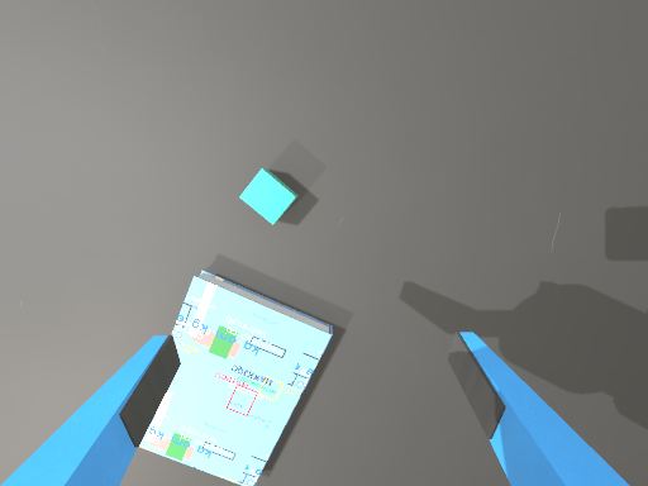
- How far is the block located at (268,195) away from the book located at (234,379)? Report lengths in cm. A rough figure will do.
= 16
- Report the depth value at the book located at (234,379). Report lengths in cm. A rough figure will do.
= 25
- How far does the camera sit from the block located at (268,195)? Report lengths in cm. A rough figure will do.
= 21
